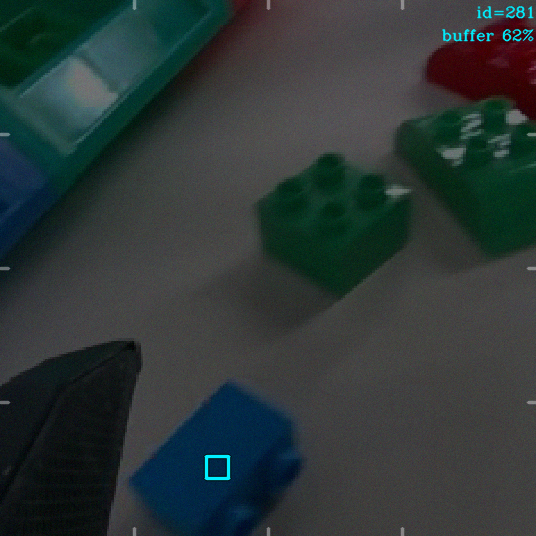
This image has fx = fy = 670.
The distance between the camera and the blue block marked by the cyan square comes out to 135mm.
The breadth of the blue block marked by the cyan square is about 33mm.
